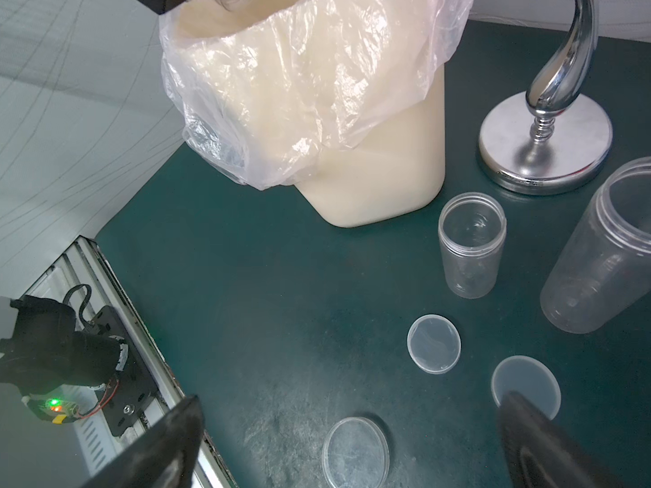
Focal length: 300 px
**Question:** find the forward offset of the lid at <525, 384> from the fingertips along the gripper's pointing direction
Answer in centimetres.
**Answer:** 13.8 cm.

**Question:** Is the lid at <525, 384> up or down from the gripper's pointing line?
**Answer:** Down.

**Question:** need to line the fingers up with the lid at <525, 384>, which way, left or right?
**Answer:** Right.

